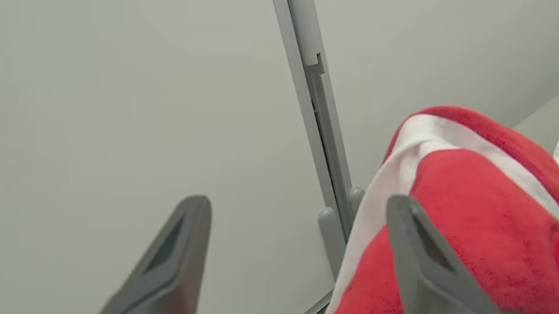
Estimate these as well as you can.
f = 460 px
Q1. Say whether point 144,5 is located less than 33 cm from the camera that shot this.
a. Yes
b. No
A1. b. No

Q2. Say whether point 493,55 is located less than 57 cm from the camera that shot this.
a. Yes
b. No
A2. b. No

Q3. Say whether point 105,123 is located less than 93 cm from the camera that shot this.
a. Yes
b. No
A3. a. Yes

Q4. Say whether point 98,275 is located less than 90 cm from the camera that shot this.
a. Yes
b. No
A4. a. Yes

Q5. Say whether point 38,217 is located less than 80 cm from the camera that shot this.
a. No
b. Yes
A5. b. Yes

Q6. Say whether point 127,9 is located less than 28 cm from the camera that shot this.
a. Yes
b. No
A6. b. No

